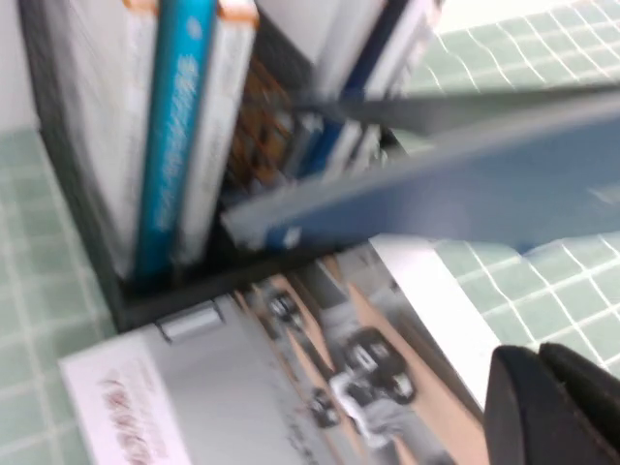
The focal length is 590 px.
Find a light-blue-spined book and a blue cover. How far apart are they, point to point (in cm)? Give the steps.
Light-blue-spined book: at (186, 19), depth: about 26.5 cm
Blue cover: at (320, 152), depth: about 34.6 cm
Offset in the image plane: about 7.7 cm
Depth offset = 34.6 - 26.5 = 8.1 cm
Straight-line distance = sqrt(offset in the image plane^2 + depth offset^2) = sqrt(7.7^2 + 8.1^2) = 11.2 cm
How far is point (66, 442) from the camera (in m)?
0.441
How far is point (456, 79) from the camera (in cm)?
72.0
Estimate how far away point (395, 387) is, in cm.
41.8
